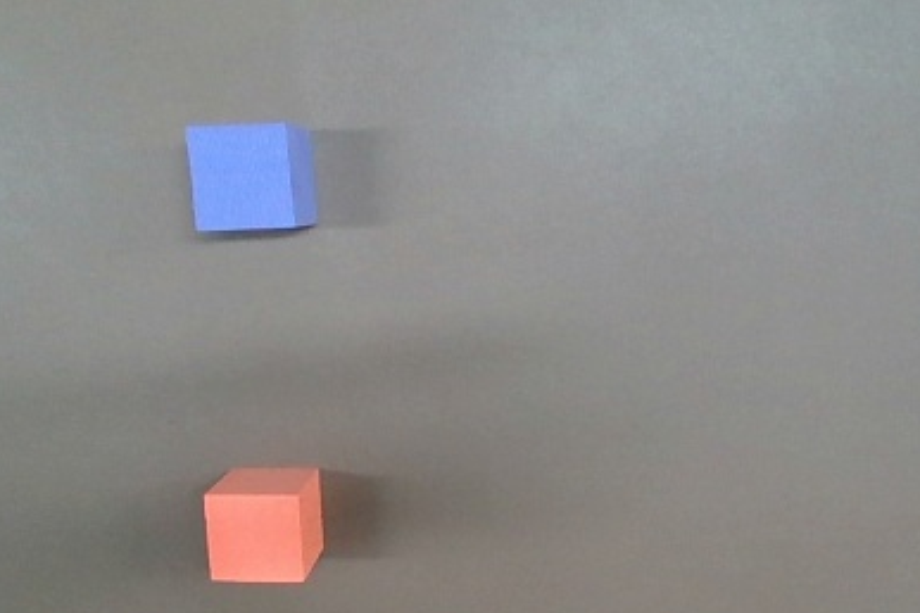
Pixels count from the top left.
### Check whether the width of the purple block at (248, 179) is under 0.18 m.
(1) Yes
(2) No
1

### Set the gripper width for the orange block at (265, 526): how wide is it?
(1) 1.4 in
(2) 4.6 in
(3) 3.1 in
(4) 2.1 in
3

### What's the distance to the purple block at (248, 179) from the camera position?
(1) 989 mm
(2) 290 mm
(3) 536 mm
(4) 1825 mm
3

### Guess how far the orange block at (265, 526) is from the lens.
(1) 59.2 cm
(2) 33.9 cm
1

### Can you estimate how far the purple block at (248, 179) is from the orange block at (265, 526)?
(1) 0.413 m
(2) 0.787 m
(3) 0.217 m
3

